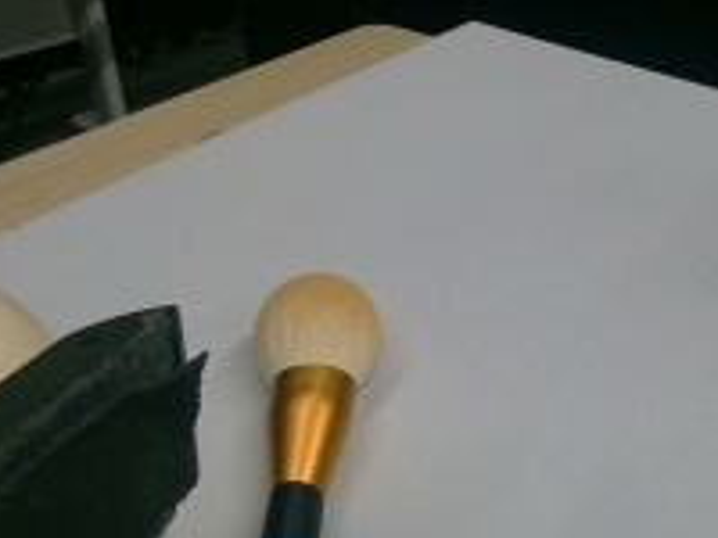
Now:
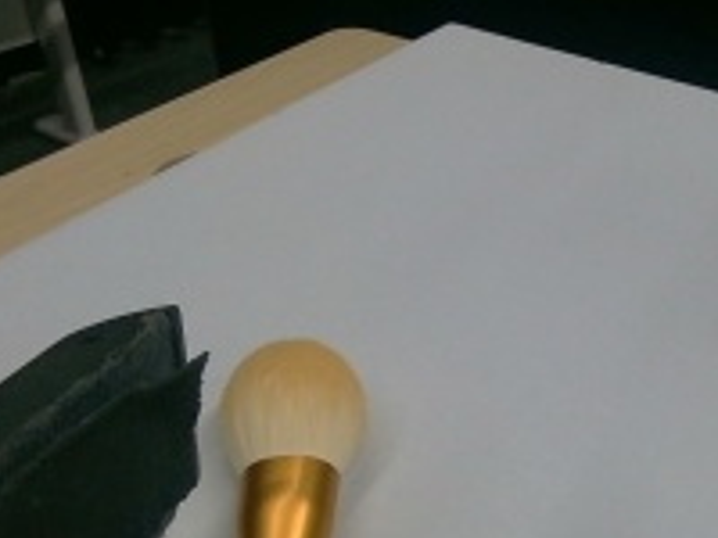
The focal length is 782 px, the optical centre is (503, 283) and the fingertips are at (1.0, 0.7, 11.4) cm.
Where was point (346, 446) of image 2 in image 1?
[363, 361]
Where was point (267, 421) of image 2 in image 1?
[296, 336]
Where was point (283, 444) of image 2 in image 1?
[309, 355]
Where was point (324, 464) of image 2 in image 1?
[344, 374]
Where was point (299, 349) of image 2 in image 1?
[325, 280]
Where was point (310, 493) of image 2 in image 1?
[332, 395]
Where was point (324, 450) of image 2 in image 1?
[345, 362]
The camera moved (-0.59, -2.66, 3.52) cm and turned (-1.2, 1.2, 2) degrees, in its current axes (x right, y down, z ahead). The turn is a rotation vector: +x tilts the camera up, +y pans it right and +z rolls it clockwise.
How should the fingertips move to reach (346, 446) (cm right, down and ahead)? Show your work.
Match in image 1: (363, 361)
Lens distortion: small
Without the rotation = (363, 361) rotated by (1.2, -1.2, -2) degrees = (349, 350)
Disparity in y = 350 − 446 = -96 px
Pixels from centre = 350 − 283 = 67 px
Depth = (focal length × move down − pixels from centre × move ahead) ÷ disparity = (782 × (-2.66) − 67 × 3.52) ÷ (-96) = (-2080.12 − 235.84) ÷ (-96) = -2315.96 ÷ (-96) = 24.1 cm
Right of the camera = (x − centre x) × depth ÷ focal length = (346 − 503) × 24.1 ÷ 782 = -4.8 cm
Down from the camera = (y − centre y) × depth ÷ focal length = (446 − 283) × 24.1 ÷ 782 = 5.0 cm
Offset = (right, down, depth) − fingertips = (-4.8, 5.0, 24.1) − (1.0, 0.7, 11.4) = (-5.8, 4.3, 12.7) cm
Between the fingers? no
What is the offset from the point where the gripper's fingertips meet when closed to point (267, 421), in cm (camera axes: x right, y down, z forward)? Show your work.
Match in image 1: (296, 336)
Lens distortion: small
Without the rotation = (296, 336) rotated by (1.2, -1.2, -2) degrees = (280, 327)
Disparity in y = 327 − 421 = -94 px
Pixels from centre = 327 − 283 = 44 px
Depth = (focal length × move down − pixels from centre × move ahead) ÷ disparity = (782 × (-2.66) − 44 × 3.52) ÷ (-94) = (-2080.12 − 154.88) ÷ (-94) = -2235 ÷ (-94) = 23.8 cm
Right of the camera = (x − centre x) × depth ÷ focal length = (267 − 503) × 23.8 ÷ 782 = -7.2 cm
Down from the camera = (y − centre y) × depth ÷ focal length = (421 − 283) × 23.8 ÷ 782 = 4.2 cm
Offset = (right, down, depth) − fingertips = (-7.2, 4.2, 23.8) − (1.0, 0.7, 11.4) = (-8.2, 3.5, 12.4) cm
Between the fingers? no
